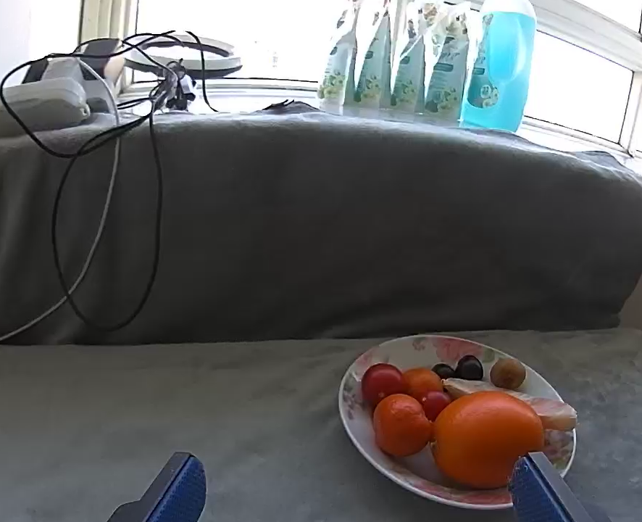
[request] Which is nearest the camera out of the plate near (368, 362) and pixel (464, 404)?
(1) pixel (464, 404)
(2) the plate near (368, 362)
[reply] 1
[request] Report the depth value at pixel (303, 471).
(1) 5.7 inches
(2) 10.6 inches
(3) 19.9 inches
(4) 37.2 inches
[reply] 2
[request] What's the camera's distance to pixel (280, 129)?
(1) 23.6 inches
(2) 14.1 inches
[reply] 2
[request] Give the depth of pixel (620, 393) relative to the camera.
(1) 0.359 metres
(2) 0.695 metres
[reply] 1
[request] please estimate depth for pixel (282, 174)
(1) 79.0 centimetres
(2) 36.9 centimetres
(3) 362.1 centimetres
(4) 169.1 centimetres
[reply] 2
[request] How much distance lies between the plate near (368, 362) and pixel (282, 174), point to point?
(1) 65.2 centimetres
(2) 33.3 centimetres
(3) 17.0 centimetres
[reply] 3
